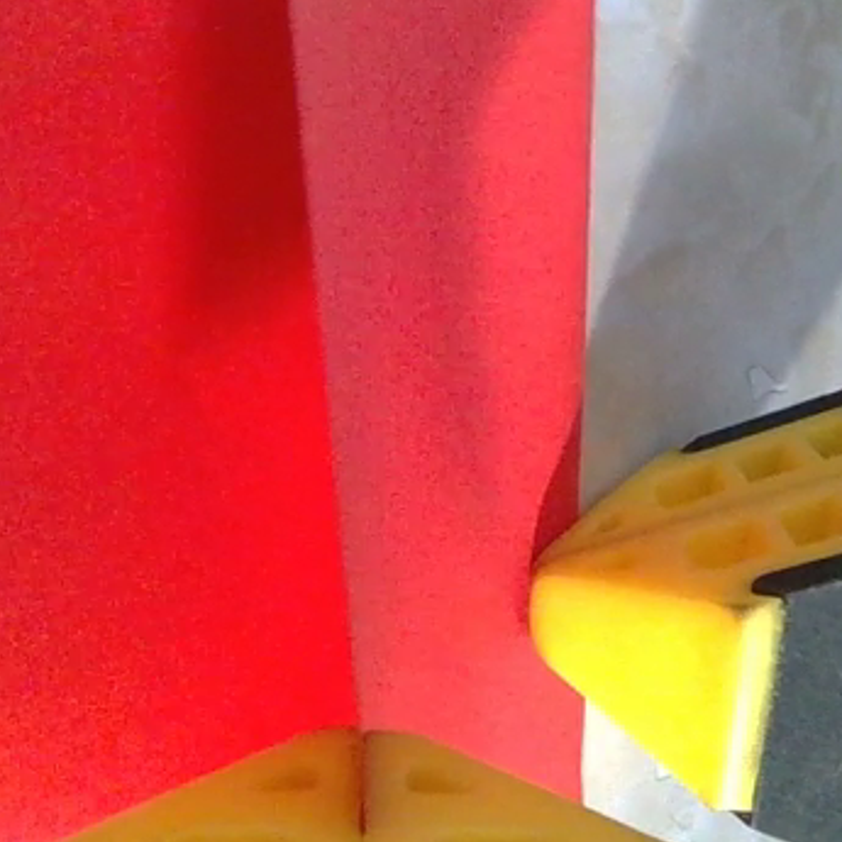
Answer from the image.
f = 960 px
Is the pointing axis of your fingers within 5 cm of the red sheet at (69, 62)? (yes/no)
No

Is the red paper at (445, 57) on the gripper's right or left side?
right

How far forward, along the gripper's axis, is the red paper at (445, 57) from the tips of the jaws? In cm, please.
6.0

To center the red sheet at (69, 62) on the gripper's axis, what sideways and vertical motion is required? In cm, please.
left by 2.8, then up by 6.4

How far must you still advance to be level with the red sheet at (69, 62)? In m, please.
0.026

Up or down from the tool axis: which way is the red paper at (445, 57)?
up

